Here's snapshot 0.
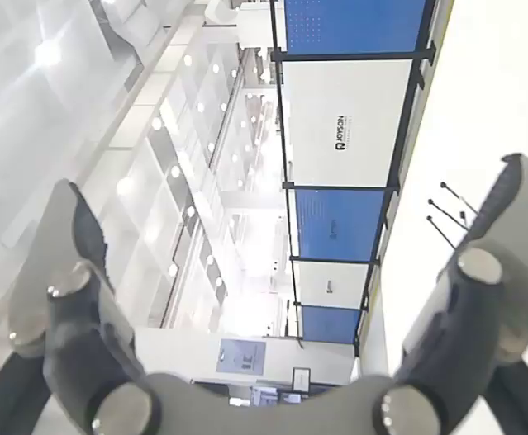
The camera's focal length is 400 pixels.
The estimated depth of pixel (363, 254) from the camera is 4.4 m.
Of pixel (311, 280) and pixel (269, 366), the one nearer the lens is pixel (311, 280).
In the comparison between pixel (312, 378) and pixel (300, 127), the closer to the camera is pixel (300, 127).
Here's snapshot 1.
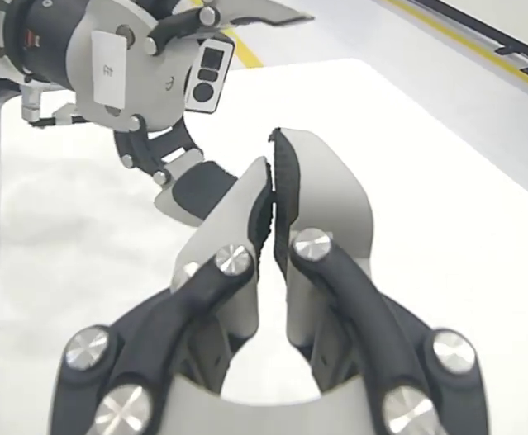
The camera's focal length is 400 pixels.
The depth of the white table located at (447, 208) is 0.4 m.
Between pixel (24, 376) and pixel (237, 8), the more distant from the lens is pixel (24, 376).
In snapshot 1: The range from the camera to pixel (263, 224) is 0.1 m.
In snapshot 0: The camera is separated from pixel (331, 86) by 2.7 m.
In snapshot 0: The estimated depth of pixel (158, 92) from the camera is 5.2 m.
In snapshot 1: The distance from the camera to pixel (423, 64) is 2.0 m.
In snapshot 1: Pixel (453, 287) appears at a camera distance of 0.4 m.
